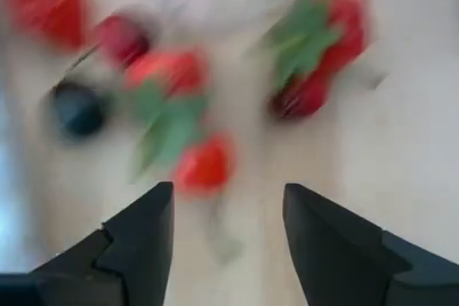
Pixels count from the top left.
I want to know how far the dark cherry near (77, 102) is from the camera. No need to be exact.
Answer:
13 centimeters.
